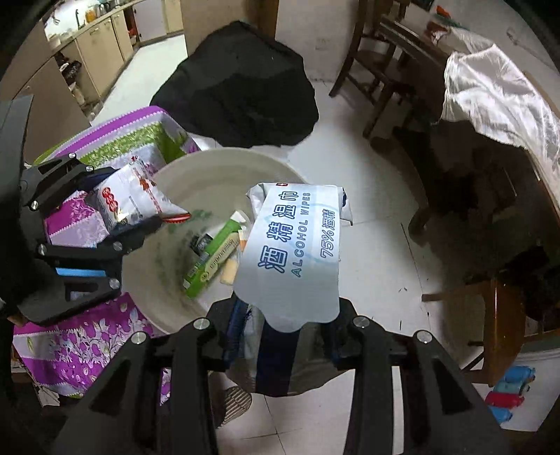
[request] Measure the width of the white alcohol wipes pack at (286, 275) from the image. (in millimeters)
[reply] Maybe 48 millimeters.
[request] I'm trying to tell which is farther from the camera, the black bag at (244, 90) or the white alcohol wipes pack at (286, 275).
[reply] The black bag, it's more distant.
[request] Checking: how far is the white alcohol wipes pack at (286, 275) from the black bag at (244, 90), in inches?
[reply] Around 39.2 inches.
